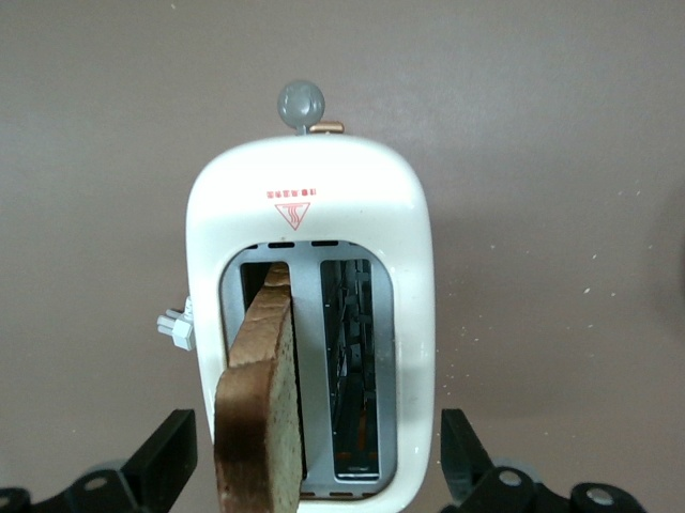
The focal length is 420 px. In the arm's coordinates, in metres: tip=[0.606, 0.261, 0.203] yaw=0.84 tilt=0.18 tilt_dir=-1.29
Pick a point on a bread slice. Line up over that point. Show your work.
Bread slice: at (260, 413)
Spot straight below the gripper: (339, 342)
Offset right in the image ≈ -0.019 m
Offset up in the image ≈ 0.010 m, after correcting for the viewing angle (in raw pixels, the point is below the landing spot)
Image right, in the arm's axes = (cos(yaw), sin(yaw)) = (cos(0.84), sin(0.84)) = (0.667, 0.745)
Image up, in the arm's axes = (-sin(yaw), cos(yaw)) = (-0.745, 0.667)
Move = offset right × image right + offset up × image up = -0.019 × (0.667, 0.745) + 0.010 × (-0.745, 0.667) = (-0.020, -0.007) m
Goal = tip + move = (0.606, 0.261) + (-0.020, -0.007) = (0.586, 0.254) m
Distance to move = √((-0.020)² + (-0.007)²) = 0.021 m
Lined up to begin with (within 0.02 m)? 0.021 ≥ 0.02, so no
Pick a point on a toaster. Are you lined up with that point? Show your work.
Toaster: at (310, 214)
Spot straight below the gripper: (339, 342)
Offset right in the image ≈ -0.009 m
Offset up in the image ≈ 0.074 m
Image right, in the arm's axes = (cos(yaw), sin(yaw)) = (cos(0.84), sin(0.84)) = (0.667, 0.745)
Image up, in the arm's axes = (-sin(yaw), cos(yaw)) = (-0.745, 0.667)
Move = offset right × image right + offset up × image up = -0.009 × (0.667, 0.745) + 0.074 × (-0.745, 0.667) = (-0.061, 0.043) m
Goal = tip + move = (0.606, 0.261) + (-0.061, 0.043) = (0.545, 0.304) m
Distance to move = √((-0.061)² + 0.043²) = 0.075 m
Lined up (within 0.02 m)? 0.075 ≥ 0.02, so no
